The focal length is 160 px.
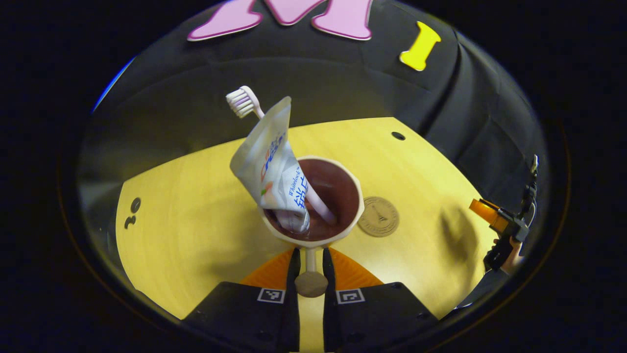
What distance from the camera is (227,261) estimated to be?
0.189m

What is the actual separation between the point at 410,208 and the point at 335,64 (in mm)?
386

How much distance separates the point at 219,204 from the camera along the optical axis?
252mm

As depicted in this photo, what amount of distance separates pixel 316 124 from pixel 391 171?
0.868 ft

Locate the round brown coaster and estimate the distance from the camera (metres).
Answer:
[378, 216], 0.270 metres

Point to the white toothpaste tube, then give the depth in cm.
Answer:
(272,164), 7.6 cm

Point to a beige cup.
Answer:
(314, 240)

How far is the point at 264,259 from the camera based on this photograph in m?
0.203

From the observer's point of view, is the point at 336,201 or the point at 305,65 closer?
the point at 336,201

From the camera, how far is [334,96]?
339mm

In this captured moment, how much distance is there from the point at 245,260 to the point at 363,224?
0.209 meters

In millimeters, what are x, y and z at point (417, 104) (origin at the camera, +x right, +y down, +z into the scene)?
(440, -369, 480)

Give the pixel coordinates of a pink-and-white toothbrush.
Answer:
[243,102]

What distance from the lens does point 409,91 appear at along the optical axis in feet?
1.305

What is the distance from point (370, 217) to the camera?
10.51 inches

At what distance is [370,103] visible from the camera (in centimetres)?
41.1

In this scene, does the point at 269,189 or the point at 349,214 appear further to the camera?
the point at 349,214

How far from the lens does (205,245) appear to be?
196 mm

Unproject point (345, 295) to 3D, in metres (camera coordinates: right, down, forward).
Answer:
(0.017, 0.070, 0.061)

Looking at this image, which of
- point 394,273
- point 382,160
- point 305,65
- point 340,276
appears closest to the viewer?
point 340,276

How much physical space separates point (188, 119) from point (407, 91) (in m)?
0.653
